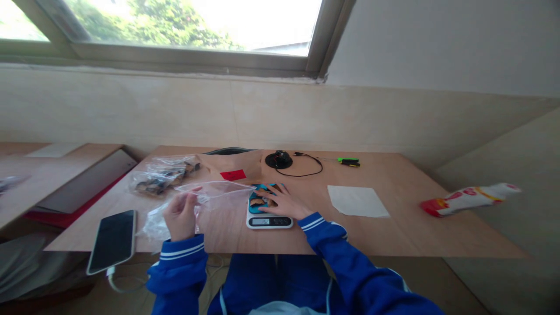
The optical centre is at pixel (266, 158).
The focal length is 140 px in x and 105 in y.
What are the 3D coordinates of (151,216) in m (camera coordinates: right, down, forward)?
(-0.312, 0.210, 0.378)

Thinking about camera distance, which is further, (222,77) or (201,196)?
(222,77)

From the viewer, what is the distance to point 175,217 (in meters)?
0.256

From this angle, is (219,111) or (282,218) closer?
(282,218)

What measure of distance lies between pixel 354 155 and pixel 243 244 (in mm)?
638

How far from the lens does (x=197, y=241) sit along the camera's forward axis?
0.265 meters

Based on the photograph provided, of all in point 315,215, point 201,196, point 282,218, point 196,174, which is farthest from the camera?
point 196,174

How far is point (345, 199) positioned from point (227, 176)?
1.350ft

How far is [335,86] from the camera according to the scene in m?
0.462

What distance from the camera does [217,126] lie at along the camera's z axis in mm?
599

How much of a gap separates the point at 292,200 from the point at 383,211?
0.316m

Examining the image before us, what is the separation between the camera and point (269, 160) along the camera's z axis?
2.046 feet

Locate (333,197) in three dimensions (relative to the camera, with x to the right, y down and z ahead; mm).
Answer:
(233, 184, 491)

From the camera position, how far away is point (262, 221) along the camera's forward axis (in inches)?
15.83

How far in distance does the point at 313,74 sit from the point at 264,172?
18.74 inches

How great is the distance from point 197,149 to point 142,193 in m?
0.319

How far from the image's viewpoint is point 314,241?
31.4 cm

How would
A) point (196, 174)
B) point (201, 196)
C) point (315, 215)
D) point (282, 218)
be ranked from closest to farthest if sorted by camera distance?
point (201, 196), point (315, 215), point (282, 218), point (196, 174)

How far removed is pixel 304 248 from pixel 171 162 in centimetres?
56.2

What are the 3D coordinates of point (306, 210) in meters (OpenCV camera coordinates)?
(0.104, 0.184, 0.369)

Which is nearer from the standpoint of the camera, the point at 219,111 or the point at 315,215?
the point at 315,215

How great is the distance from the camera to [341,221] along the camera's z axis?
0.423 meters

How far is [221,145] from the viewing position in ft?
2.185
